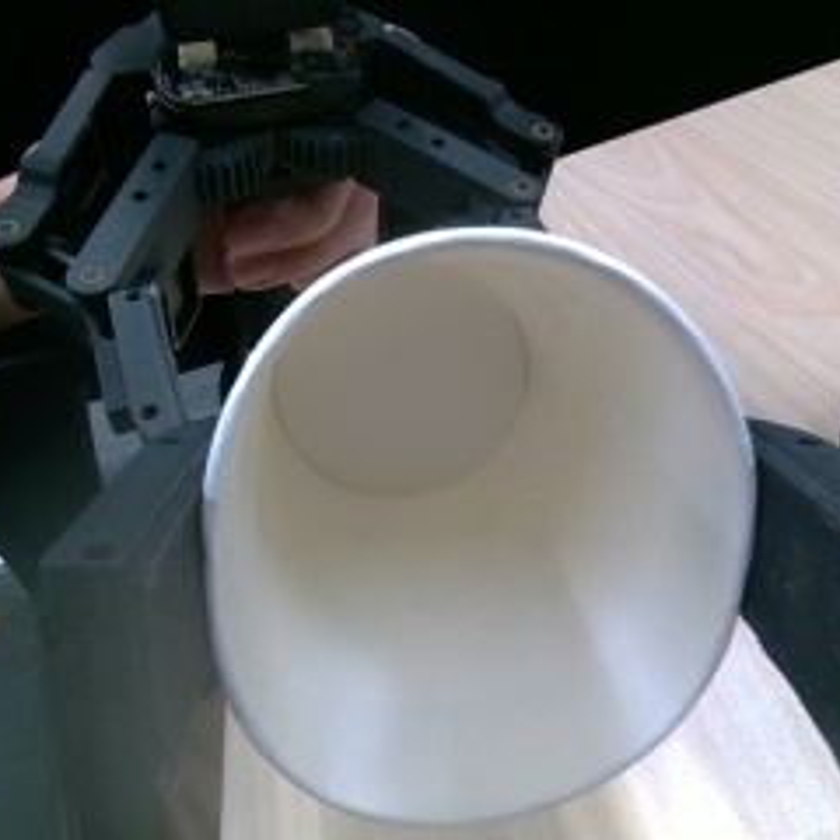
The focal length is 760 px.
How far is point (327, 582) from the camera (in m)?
0.124
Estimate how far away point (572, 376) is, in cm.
12.8
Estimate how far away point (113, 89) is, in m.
0.173
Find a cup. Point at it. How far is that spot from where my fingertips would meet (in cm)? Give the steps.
Where the fingertips would meet: pixel (474, 477), depth ≈ 11.2 cm
Cup: pixel (481, 477), depth ≈ 16.1 cm
Forward = object depth - fingertip depth = 16.1 - 11.2 = 4.9 cm
Right of the fingertips ≈ 0.5 cm
Down from the fingertips ≈ 0.4 cm
Straight-line distance = √(forward² + right² + down²) = √(4.9² + 0.5² + 0.4²) = 4.9 cm
